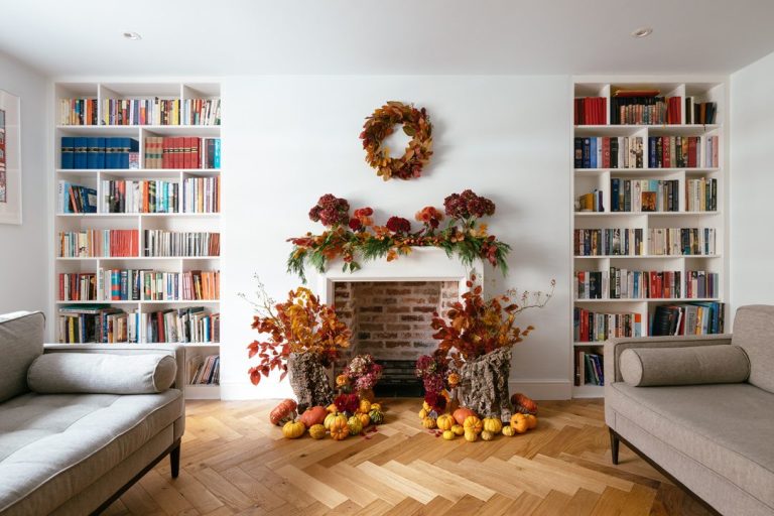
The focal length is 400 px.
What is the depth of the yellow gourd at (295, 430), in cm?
242.0
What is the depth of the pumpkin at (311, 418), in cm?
251.2
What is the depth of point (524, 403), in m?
2.740
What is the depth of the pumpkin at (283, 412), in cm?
262.5
